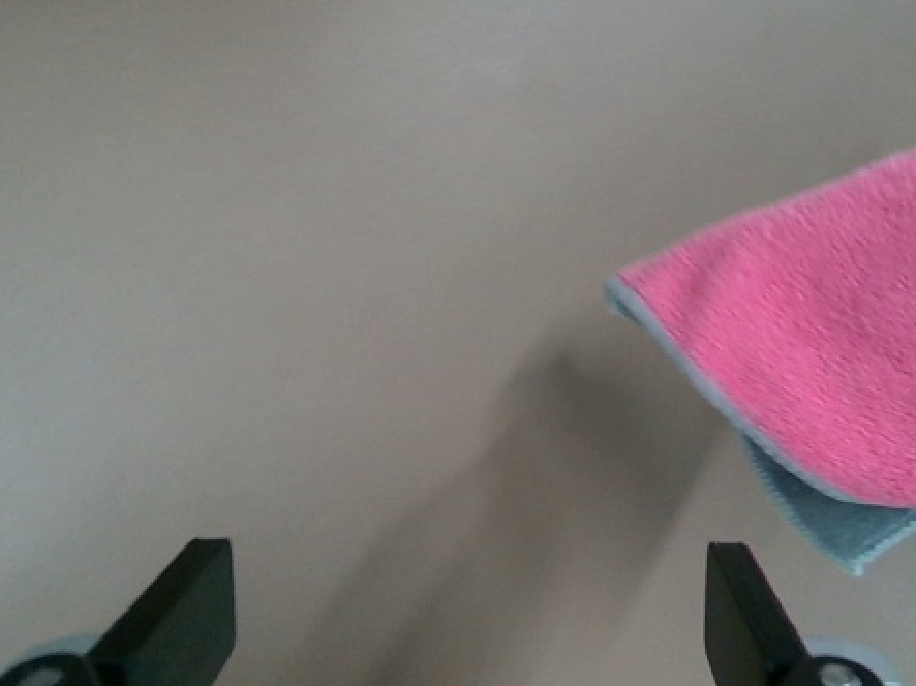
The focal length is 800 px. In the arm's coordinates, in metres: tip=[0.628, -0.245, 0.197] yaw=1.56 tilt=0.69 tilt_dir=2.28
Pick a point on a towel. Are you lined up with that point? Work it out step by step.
Towel: at (910, 329)
Spot straight below the gripper: (246, 556)
Gap right in the image ≈ 0.207 m
Gap up in the image ≈ 0.079 m
Image right, in the arm's axes = (cos(yaw), sin(yaw)) = (cos(1.56), sin(1.56)) = (0.011, 1.000)
Image up, in the arm's axes = (-sin(yaw), cos(yaw)) = (-1.000, 0.011)
Move = gap right · image right + gap up · image up = 0.207 · (0.011, 1.000) + 0.079 · (-1.000, 0.011) = (-0.077, 0.208) m
New position = tip + move = (0.628, -0.245) + (-0.077, 0.208) = (0.551, -0.037) m
Distance to move = √((-0.077)² + 0.208²) = 0.222 m
Lined up (within 0.02 m)? 0.222 ≥ 0.02, so no
